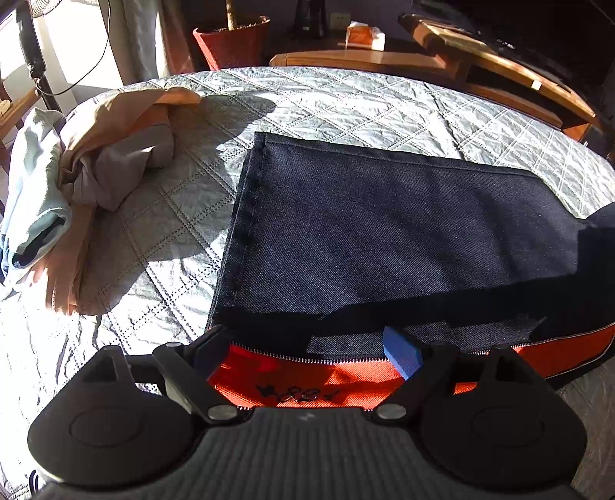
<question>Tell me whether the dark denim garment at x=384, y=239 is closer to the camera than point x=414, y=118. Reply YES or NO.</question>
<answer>YES.</answer>
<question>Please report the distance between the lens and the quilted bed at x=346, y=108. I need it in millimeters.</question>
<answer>Around 327 millimeters.</answer>
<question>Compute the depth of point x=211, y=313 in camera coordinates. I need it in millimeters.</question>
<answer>Around 191 millimeters.</answer>
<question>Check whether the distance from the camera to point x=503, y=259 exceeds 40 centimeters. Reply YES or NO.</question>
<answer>NO.</answer>
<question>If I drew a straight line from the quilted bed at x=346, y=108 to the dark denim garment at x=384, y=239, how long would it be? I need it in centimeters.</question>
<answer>Around 20.5 centimeters.</answer>
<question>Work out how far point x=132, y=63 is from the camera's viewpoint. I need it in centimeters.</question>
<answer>Around 69.1 centimeters.</answer>
